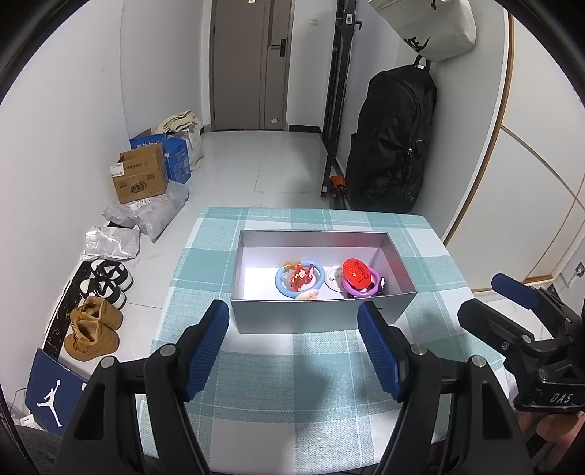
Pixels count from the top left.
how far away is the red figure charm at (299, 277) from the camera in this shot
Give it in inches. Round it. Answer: 10 in
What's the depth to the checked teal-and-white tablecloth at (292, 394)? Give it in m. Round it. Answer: 0.18 m
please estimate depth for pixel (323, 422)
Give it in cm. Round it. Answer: 16 cm
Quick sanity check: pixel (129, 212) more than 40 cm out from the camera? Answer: yes
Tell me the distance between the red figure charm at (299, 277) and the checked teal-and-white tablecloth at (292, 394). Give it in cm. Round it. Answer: 13 cm
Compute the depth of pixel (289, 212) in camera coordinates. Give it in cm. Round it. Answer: 39 cm
